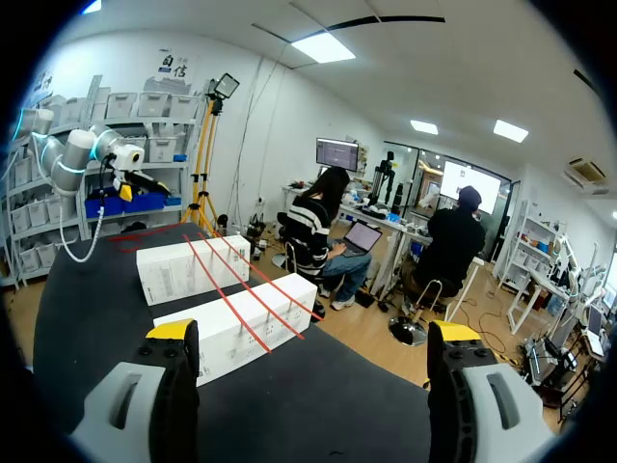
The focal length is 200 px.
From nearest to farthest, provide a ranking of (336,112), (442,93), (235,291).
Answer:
(235,291) → (442,93) → (336,112)

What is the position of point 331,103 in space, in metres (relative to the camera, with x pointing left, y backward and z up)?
(-0.337, -3.330, 2.566)

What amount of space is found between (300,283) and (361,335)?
1.274m

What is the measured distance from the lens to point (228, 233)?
2.081 m

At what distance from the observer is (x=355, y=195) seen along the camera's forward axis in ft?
6.893

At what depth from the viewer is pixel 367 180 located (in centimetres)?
539.7

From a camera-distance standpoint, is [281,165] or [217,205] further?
[281,165]

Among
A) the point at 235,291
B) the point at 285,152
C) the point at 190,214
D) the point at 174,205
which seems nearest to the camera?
the point at 235,291

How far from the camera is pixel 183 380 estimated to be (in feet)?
0.164

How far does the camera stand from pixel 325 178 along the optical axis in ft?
4.044

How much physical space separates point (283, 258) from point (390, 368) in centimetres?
164.4

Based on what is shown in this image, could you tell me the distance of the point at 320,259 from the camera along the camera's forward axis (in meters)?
1.127

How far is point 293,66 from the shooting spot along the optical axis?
7.561 ft

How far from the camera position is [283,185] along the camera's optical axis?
3.289 m

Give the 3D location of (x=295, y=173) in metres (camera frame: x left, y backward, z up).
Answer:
(0.315, -3.389, 1.090)

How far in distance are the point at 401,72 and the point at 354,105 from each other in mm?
2007

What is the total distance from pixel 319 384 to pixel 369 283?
188.2cm

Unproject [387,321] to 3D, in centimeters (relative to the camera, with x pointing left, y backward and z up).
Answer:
(-63.4, -157.1, -73.8)

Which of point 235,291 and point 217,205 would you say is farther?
point 217,205

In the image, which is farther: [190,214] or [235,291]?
[190,214]

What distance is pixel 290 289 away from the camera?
1.117ft

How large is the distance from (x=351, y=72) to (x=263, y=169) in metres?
2.036

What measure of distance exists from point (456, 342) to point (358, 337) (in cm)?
150.7
